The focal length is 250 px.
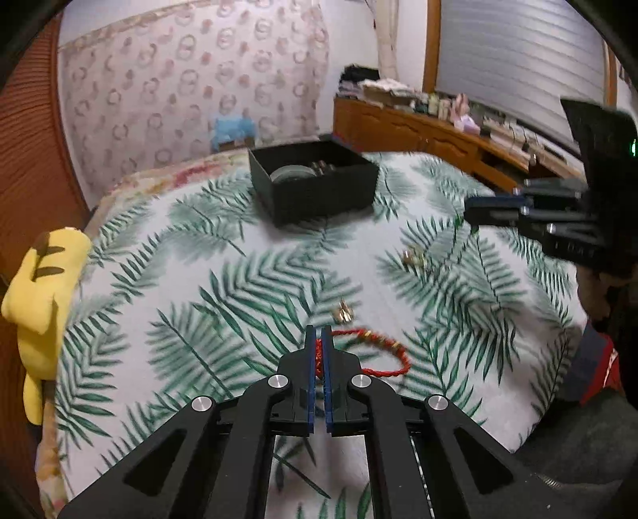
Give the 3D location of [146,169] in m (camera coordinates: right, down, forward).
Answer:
(-1.442, -0.857, 1.546)

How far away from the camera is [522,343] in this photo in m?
0.157

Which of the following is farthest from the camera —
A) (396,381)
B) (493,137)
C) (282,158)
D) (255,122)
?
(255,122)

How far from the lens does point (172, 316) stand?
0.174 meters

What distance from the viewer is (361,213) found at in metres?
0.283

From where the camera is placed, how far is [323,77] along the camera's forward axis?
5.612 feet

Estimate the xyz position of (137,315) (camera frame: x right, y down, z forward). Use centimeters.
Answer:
(-16.0, 3.9, 17.0)

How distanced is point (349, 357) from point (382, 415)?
3.6 cm

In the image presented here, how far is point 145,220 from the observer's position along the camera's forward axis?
10.72 inches

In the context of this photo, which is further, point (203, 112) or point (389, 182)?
point (203, 112)

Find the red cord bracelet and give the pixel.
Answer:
(375, 351)

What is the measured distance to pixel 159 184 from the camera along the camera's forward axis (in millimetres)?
973

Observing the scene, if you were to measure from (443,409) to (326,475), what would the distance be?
0.293 ft

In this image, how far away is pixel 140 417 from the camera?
0.367ft

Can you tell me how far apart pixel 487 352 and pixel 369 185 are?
0.212 meters

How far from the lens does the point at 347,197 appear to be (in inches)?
10.43

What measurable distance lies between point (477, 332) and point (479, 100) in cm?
191.0

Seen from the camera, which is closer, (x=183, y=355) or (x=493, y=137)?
(x=183, y=355)
